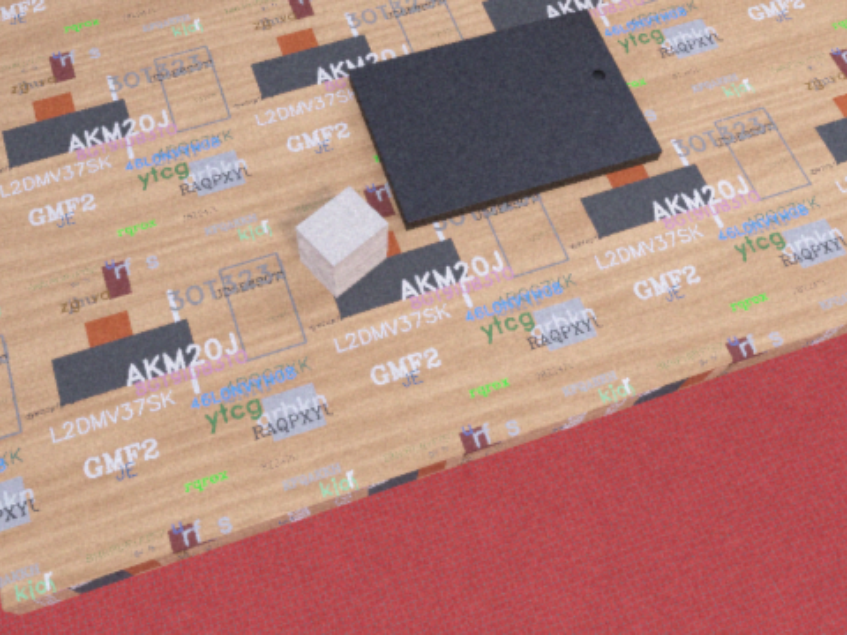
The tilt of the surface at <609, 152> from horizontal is 0°.
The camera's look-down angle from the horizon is 66°.
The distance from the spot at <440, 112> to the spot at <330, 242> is 13.2 cm.
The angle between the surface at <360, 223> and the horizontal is 0°.
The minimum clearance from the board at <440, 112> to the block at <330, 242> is 2.1 cm.
